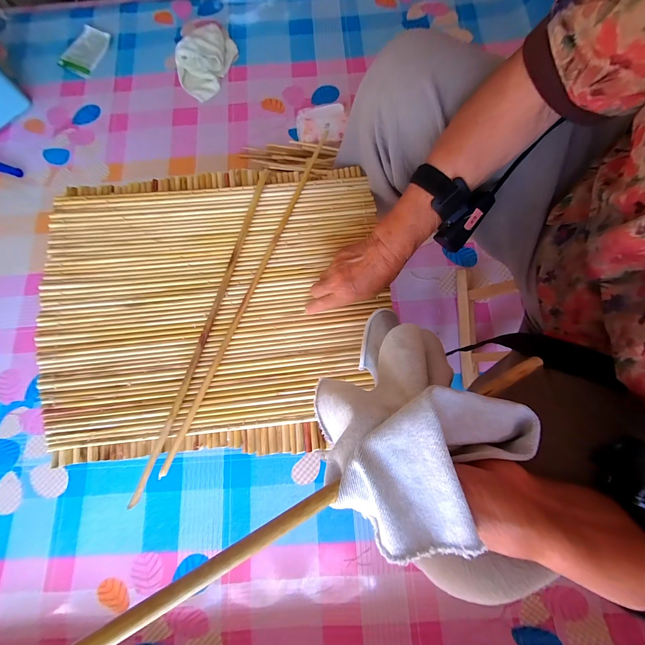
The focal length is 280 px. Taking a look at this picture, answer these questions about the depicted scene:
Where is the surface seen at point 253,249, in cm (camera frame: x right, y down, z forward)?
(-10.6, -11.2, 43.0)

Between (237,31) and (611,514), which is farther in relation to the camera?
(237,31)

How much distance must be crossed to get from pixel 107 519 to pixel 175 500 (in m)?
0.132

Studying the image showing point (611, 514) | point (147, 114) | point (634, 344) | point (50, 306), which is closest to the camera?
point (611, 514)

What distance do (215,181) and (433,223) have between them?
0.358 meters

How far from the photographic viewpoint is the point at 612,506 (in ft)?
0.613

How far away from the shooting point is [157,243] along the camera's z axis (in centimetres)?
42.7

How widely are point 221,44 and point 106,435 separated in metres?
1.054

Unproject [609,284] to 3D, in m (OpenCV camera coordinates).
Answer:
(0.244, -0.032, 0.236)

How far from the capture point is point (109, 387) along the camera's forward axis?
0.382m

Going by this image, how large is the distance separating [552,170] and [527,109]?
0.425ft

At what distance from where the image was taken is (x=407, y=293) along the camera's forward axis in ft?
2.252

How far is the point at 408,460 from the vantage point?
16.8cm

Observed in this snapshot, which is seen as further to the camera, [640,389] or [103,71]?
[103,71]

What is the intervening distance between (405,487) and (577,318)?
250 millimetres

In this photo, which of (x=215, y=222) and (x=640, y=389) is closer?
(x=640, y=389)

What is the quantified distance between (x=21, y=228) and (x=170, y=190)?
0.642 metres

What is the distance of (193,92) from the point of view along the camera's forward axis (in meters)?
0.809

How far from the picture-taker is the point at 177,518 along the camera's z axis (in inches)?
22.71

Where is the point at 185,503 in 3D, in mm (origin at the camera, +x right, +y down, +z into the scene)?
(-289, 381, 585)

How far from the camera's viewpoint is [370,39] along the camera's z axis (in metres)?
0.844

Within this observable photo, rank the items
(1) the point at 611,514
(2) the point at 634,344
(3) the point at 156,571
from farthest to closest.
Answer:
(3) the point at 156,571, (2) the point at 634,344, (1) the point at 611,514

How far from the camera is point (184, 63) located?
80.0cm
